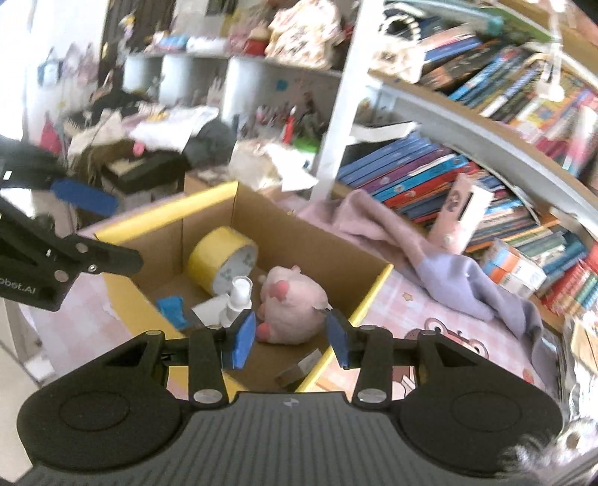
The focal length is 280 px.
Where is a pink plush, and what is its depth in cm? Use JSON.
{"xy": [291, 297], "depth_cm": 28.6}
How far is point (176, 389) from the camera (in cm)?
24.0
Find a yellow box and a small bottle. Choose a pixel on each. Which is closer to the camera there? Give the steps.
Yellow box: at (165, 233), depth ≈ 30.8 cm
Small bottle: at (239, 301), depth ≈ 22.6 cm
Comparison: 22.6 < 30.8
Closer to the camera: small bottle
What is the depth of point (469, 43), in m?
0.356
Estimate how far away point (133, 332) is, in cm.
26.9
